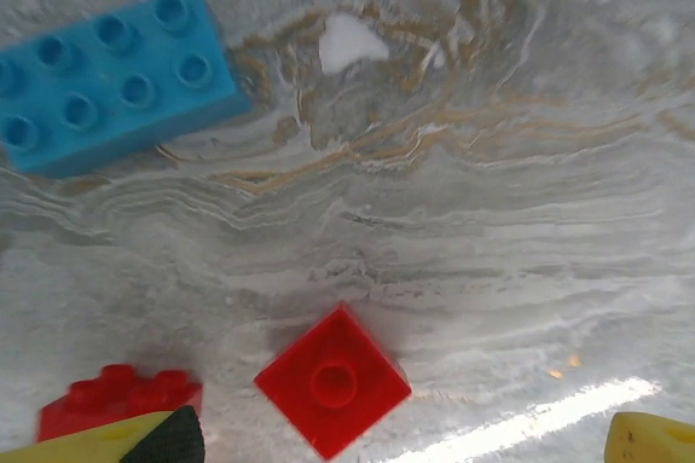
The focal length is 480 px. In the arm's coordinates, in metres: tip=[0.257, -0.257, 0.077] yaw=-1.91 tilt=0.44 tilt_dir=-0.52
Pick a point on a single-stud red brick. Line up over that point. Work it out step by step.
Single-stud red brick: at (332, 381)
Going straight down, the gripper lands at: (386, 382)
Error right in the image ≈ -0.016 m
Error up in the image ≈ 0.000 m
Image right, in the arm's axes = (cos(yaw), sin(yaw)) = (cos(-1.91), sin(-1.91)) = (-0.333, -0.943)
Image up, in the arm's axes = (-sin(yaw), cos(yaw)) = (0.943, -0.333)
Move = error right · image right + error up · image up = -0.016 · (-0.333, -0.943) + 0.000 · (0.943, -0.333) = (0.005, 0.015) m
Goal = tip + move = (0.257, -0.257) + (0.005, 0.015) = (0.262, -0.242) m
Distance to move = √(0.005² + 0.015²) = 0.016 m
Lined up before moving (within 0.02 m)? 0.016 < 0.02, so yes
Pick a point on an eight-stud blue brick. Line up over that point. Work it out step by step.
Eight-stud blue brick: at (109, 79)
Going straight down, the gripper lands at: (386, 382)
Error right in the image ≈ -0.075 m
Error up in the image ≈ 0.083 m
Image right, in the arm's axes = (cos(yaw), sin(yaw)) = (cos(-1.91), sin(-1.91)) = (-0.333, -0.943)
Image up, in the arm's axes = (-sin(yaw), cos(yaw)) = (0.943, -0.333)
Move = error right · image right + error up · image up = -0.075 · (-0.333, -0.943) + 0.083 · (0.943, -0.333) = (0.103, 0.043) m
Goal = tip + move = (0.257, -0.257) + (0.103, 0.043) = (0.360, -0.214) m
Distance to move = √(0.103² + 0.043²) = 0.112 m
Lined up before moving (within 0.02 m)? 0.112 ≥ 0.02, so no
